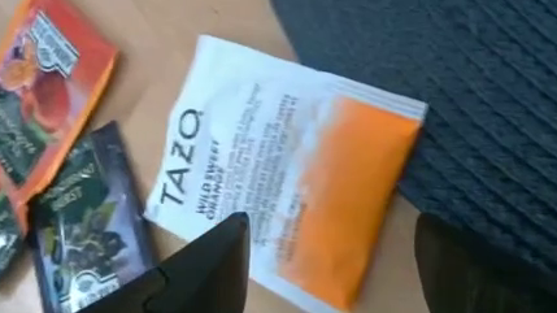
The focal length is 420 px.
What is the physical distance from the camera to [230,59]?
0.14m

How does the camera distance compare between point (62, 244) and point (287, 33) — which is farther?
point (62, 244)

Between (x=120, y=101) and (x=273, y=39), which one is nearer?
(x=273, y=39)

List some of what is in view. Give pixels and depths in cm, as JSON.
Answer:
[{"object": "black woven disc", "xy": [534, 77], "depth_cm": 9.5}]

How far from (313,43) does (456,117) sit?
0.05 m

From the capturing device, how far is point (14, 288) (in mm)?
187

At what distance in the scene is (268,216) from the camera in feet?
0.42

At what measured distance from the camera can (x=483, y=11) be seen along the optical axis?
0.333 ft

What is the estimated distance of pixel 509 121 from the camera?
0.323 ft

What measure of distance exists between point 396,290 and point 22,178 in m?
0.16

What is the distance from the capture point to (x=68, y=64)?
16.9 centimetres

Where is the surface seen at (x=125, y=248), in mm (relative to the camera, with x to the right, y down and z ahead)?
(-55, 33, 153)

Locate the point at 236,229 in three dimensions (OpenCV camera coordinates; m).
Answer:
(-0.009, 0.016, 0.093)

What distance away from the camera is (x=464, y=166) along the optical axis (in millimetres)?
103

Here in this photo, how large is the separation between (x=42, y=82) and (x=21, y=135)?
0.082 feet

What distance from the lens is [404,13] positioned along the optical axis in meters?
0.11

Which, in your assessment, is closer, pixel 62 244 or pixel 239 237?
pixel 239 237

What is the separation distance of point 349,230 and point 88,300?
0.349ft
